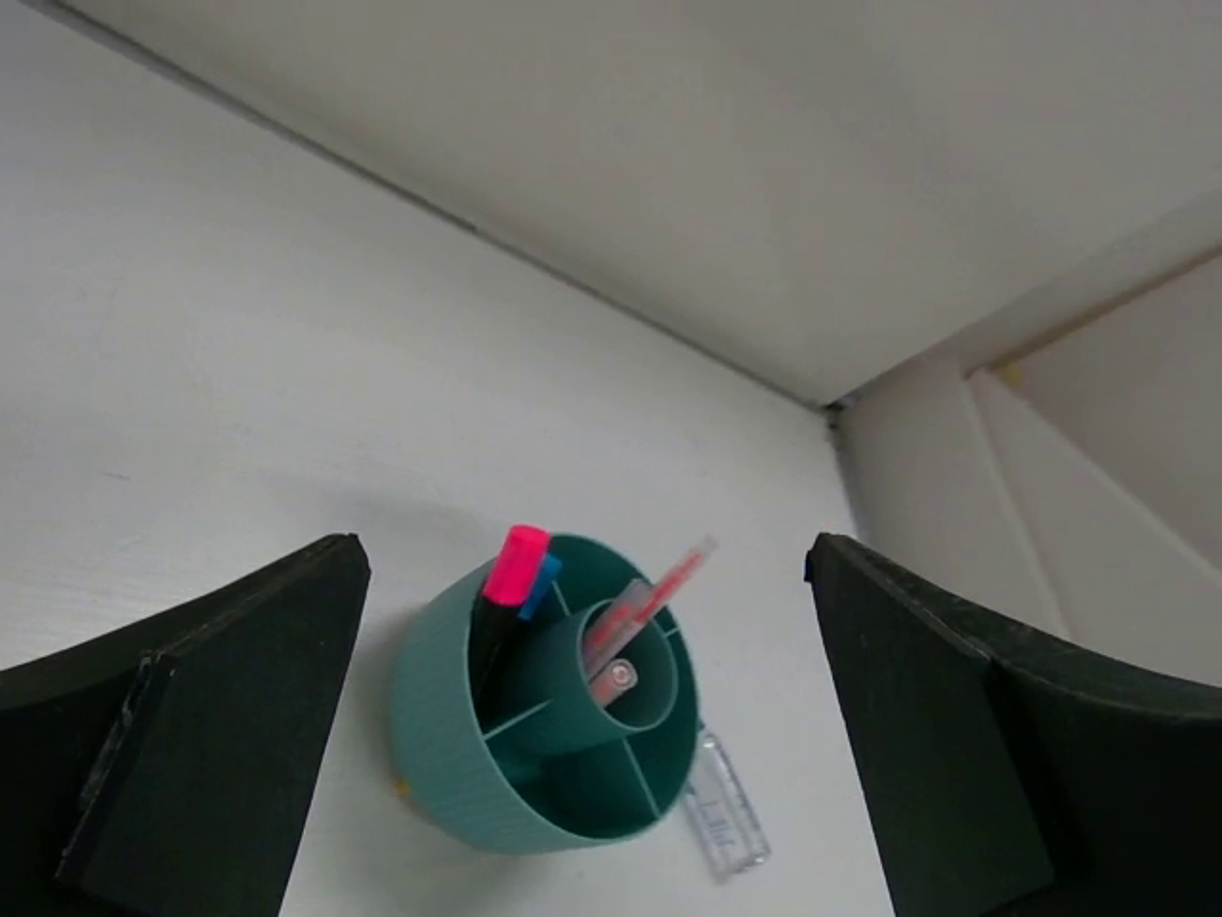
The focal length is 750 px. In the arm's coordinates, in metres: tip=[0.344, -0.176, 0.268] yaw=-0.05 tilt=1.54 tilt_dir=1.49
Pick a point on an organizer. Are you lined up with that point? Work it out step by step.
Organizer: at (558, 774)
Where the gripper would land if lowered straight down: (186, 789)
Offset right in the image: about 0.159 m
Offset up in the image: about 0.024 m
Image right, in the arm's axes = (cos(yaw), sin(yaw)) = (cos(-0.05), sin(-0.05)) = (0.999, -0.050)
Image up, in the arm's axes = (-sin(yaw), cos(yaw)) = (0.050, 0.999)
Move = offset right * image right + offset up * image up = 0.159 * (0.999, -0.050) + 0.024 * (0.050, 0.999) = (0.160, 0.016) m
Target = tip + move = (0.344, -0.176) + (0.160, 0.016) = (0.504, -0.160) m
Length of the move = sqrt(0.160^2 + 0.016^2) = 0.161 m
Lined up (within 0.02 m)? 0.161 >= 0.02, so no
